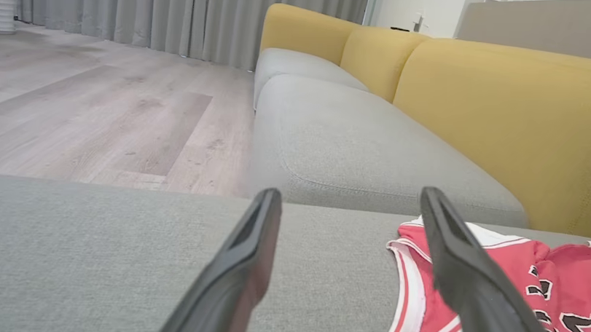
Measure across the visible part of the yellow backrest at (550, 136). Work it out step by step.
Actual size: about 41.2 cm
Opposite edges: (530, 221), (569, 56)
Apparent size = sqrt((569 - 530)^2 + (221 - 56)^2) = 170 px
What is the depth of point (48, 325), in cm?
20.0
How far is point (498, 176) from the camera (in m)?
0.931
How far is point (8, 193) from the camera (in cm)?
32.0
